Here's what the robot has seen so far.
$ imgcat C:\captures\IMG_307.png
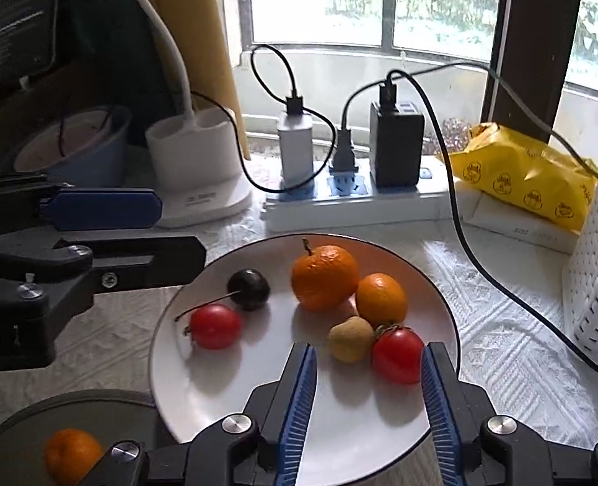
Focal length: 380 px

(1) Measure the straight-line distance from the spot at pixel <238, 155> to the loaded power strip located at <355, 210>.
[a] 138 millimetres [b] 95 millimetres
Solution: a
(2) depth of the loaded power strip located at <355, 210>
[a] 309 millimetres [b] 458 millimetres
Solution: a
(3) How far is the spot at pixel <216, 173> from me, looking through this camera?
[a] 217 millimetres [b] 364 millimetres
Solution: b
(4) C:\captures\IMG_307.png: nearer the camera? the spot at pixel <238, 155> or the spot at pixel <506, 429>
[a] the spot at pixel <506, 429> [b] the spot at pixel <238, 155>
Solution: a
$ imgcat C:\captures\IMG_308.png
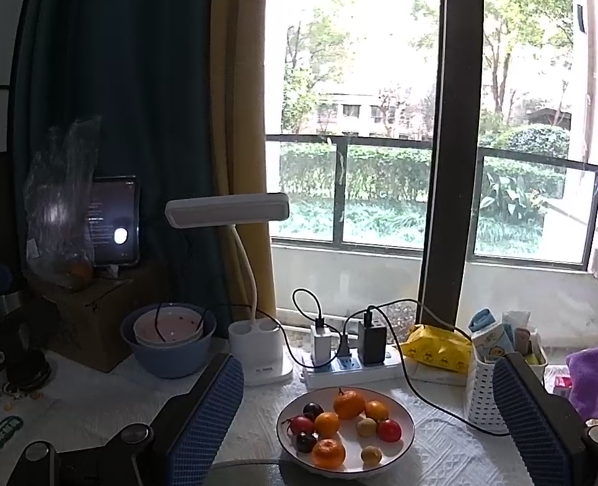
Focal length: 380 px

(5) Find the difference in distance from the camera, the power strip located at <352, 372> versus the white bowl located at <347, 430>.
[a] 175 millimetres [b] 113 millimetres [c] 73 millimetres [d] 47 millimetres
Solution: b
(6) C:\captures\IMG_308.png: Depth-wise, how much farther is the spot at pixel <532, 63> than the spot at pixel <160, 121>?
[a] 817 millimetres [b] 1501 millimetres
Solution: a
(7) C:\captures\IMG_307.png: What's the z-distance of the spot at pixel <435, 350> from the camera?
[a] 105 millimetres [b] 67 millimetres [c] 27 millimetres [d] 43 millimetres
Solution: a
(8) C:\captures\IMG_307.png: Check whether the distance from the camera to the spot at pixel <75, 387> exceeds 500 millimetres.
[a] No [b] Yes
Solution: a
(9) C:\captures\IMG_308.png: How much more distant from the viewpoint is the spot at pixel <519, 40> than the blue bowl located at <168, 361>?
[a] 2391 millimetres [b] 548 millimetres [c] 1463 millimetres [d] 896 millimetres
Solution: d
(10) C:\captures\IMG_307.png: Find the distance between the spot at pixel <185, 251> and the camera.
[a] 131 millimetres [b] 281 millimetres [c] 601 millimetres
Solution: a
